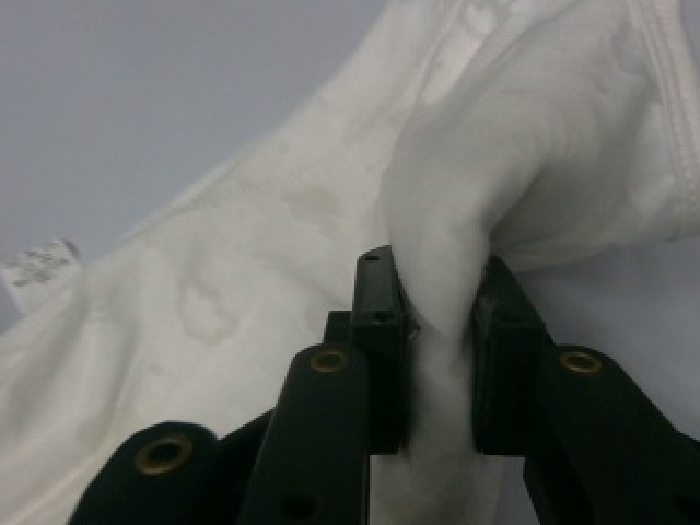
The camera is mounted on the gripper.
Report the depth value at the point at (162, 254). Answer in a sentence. The distance between the camera and the point at (162, 254) comes out to 15.2cm.
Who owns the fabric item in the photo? I can't tell from the photo who owns it.
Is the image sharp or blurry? Somewhat blurry and soft.
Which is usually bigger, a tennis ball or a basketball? A basketball is bigger than a tennis ball.
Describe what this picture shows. A black two-fingered gripper is pinching a fold of white, lightly stained fabric with a small tag, against a plain bluish-grey background.
